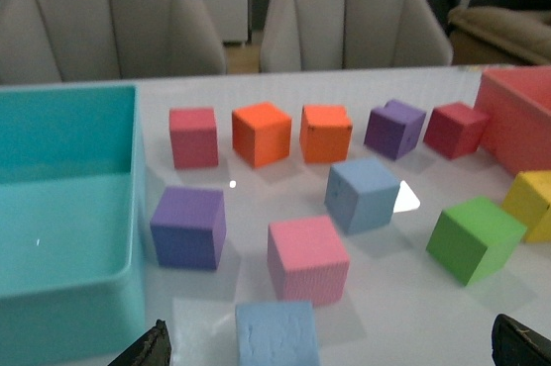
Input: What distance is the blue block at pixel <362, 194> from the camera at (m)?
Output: 0.412
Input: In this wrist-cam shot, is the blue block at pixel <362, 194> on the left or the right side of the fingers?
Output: right
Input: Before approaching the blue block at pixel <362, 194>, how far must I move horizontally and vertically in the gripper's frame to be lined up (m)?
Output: right by 0.074 and down by 0.099
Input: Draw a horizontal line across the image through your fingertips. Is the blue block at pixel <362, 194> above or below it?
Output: above
